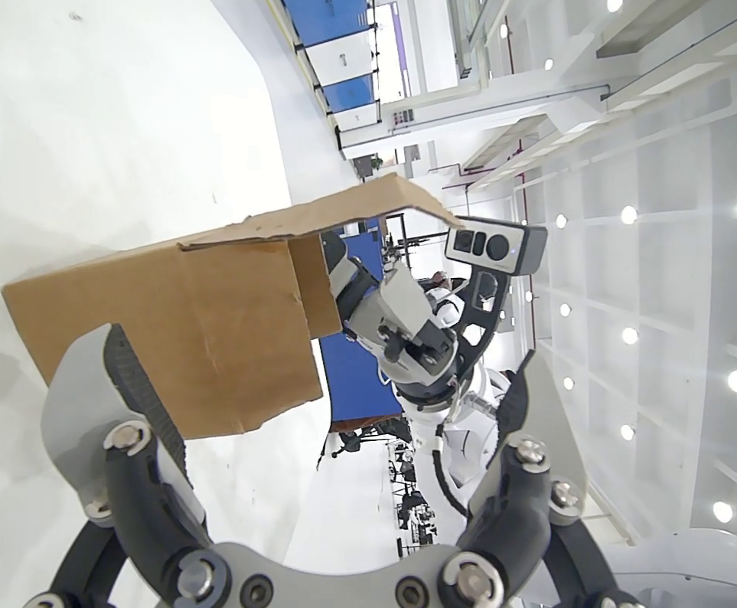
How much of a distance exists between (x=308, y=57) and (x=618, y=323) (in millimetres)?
5217

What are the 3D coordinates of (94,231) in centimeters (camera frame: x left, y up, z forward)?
(14.5, 3.9, 18.1)

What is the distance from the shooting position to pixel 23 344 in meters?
0.130

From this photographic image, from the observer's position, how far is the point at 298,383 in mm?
143

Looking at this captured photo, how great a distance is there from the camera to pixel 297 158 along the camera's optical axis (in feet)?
12.312

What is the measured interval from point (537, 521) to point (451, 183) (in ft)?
23.427

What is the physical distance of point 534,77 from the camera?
4.793m

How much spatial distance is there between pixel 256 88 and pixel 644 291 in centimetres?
543.3

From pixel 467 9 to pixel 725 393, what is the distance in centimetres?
590.9

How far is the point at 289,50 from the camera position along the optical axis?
412.8cm

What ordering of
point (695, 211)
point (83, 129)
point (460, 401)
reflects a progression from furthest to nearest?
point (695, 211) > point (460, 401) > point (83, 129)

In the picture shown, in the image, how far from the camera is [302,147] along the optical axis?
4.002m

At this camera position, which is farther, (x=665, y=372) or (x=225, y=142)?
(x=665, y=372)

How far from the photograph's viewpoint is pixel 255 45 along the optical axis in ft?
9.608

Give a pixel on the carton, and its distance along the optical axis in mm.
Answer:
(200,323), 127 mm

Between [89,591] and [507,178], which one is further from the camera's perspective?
[507,178]

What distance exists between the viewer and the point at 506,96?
488.9 cm

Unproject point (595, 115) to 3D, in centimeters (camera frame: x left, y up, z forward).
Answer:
(-264.5, 220.4, 458.5)
